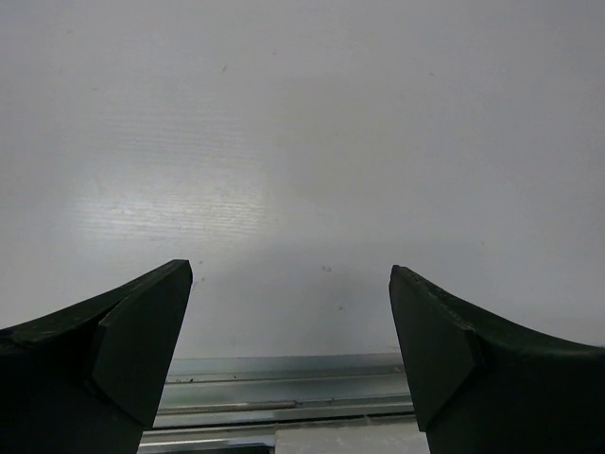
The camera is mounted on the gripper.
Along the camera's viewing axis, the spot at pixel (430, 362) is 0.102m out.
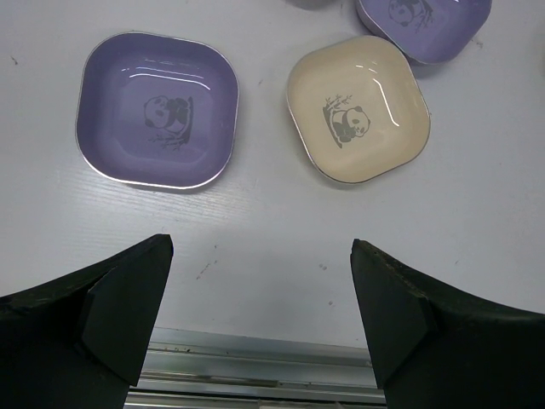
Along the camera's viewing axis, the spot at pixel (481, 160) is 0.400m out.
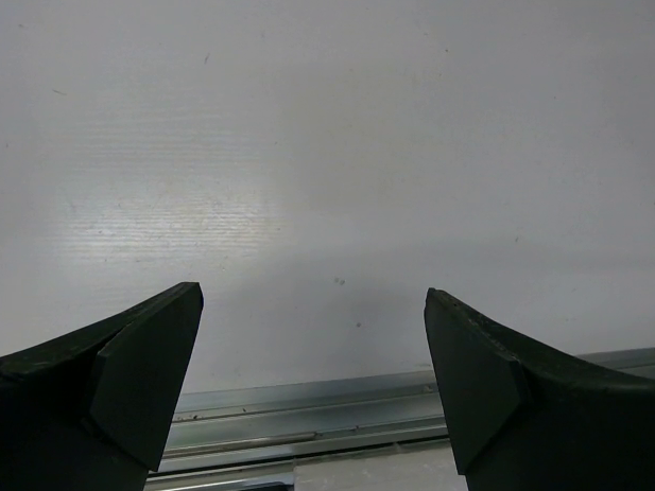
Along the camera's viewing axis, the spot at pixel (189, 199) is 0.332m out.
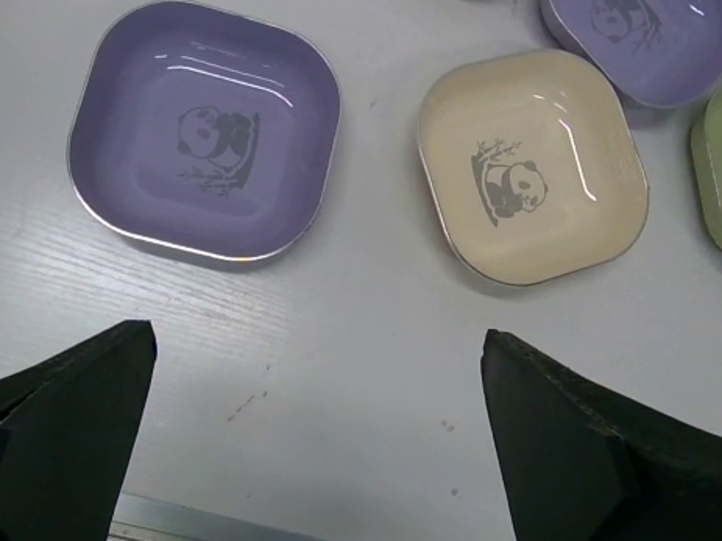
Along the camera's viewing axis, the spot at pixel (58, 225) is 0.348m out.
